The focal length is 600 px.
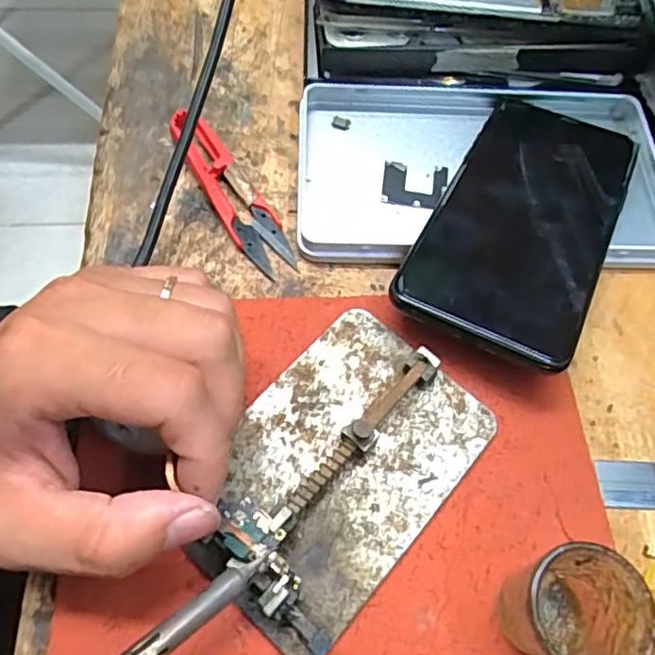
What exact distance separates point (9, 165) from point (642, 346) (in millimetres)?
1152

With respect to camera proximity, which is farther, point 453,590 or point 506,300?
point 506,300

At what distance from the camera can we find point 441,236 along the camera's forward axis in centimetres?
26.4

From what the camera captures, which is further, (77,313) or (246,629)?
(246,629)

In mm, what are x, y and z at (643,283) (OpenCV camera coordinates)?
(150, -21, 284)

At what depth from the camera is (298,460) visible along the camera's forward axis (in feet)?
0.77

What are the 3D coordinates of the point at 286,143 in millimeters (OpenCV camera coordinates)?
(-22, -97, 312)

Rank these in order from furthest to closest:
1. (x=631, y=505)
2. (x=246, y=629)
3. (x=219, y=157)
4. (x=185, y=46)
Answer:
(x=185, y=46) → (x=219, y=157) → (x=631, y=505) → (x=246, y=629)

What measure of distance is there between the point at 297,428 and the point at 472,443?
7.0 cm

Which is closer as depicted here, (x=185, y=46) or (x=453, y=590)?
(x=453, y=590)

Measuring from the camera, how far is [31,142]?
1.13 metres

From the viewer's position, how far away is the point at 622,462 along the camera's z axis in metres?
0.25

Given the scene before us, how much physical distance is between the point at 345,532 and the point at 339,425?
4.0 cm

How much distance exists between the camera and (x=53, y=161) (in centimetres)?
112.0

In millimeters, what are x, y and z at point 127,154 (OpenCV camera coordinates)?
(-101, -88, 302)

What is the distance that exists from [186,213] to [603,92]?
227mm

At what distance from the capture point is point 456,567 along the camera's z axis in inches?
8.87

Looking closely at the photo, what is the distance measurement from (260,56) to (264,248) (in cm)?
12.9

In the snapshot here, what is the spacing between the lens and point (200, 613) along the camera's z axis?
0.619 feet

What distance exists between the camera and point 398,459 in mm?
237

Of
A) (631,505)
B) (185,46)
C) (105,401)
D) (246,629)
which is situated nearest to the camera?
(105,401)

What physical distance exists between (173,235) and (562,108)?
21.5 centimetres

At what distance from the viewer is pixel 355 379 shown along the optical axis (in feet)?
0.82
